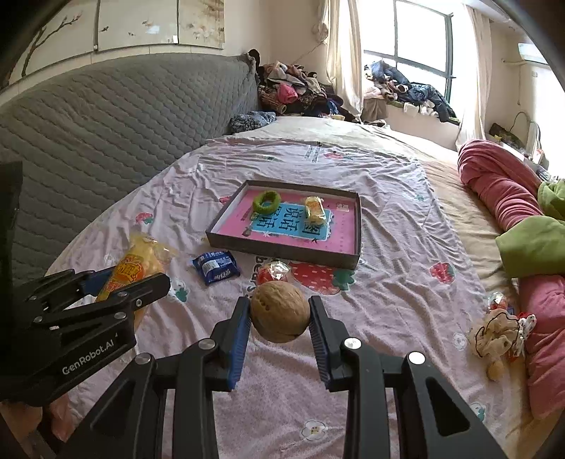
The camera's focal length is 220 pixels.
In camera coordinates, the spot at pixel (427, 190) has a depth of 586 mm.
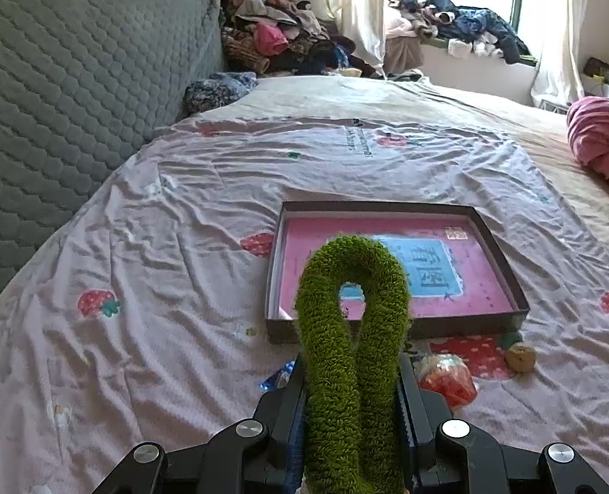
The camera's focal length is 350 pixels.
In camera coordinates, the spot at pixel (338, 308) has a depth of 112 mm.
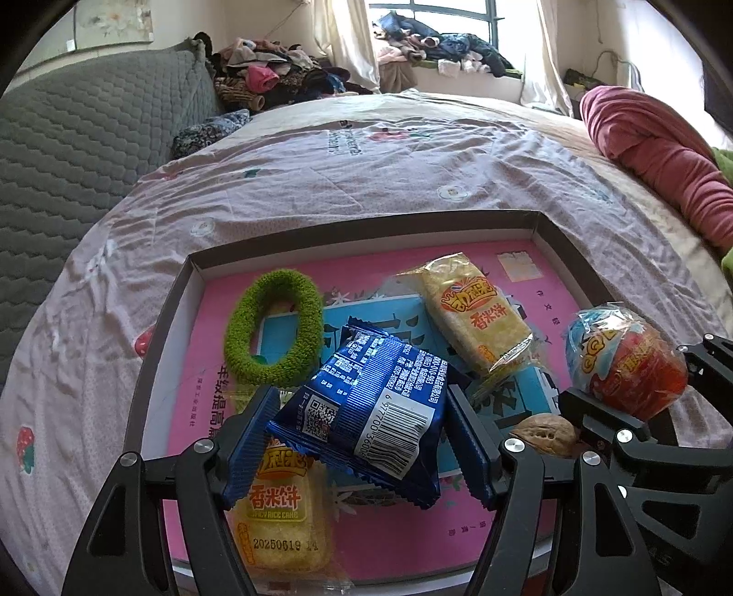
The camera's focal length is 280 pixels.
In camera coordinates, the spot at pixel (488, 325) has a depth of 137 mm.
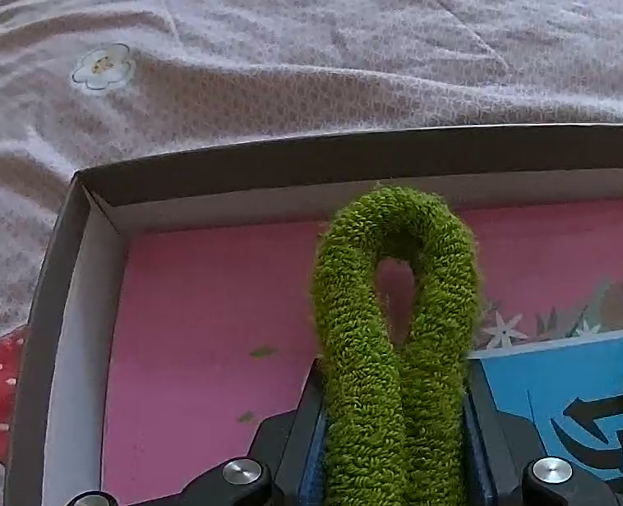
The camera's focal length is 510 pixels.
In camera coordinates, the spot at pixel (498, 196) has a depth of 149 mm.
